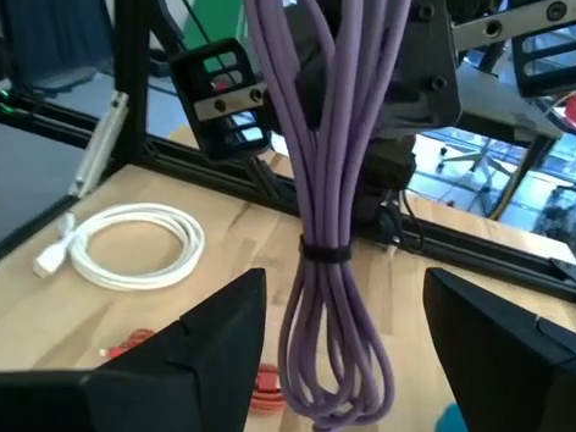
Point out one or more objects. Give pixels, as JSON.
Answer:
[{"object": "dark tie", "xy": [325, 250]}]

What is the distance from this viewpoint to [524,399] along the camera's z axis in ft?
0.204

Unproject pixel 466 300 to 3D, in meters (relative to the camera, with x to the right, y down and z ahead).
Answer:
(0.037, 0.018, 0.080)

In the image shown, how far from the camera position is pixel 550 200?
2658 millimetres

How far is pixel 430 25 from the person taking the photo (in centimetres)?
13.5

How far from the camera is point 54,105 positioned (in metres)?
0.657

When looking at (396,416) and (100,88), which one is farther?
(100,88)

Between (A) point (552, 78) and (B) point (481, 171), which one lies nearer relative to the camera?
(A) point (552, 78)

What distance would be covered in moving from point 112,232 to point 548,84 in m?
0.460

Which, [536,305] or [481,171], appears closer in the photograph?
[536,305]

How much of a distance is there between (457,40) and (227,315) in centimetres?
13.5

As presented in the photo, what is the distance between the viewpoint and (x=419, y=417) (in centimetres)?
36.5

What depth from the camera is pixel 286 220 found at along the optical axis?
0.576 meters

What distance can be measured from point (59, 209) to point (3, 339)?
7.37 inches

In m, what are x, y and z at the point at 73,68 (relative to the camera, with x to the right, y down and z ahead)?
(-1.471, -1.014, 2.815)

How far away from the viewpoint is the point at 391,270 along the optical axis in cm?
53.6

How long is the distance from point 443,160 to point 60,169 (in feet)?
8.173

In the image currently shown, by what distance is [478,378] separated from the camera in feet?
0.248
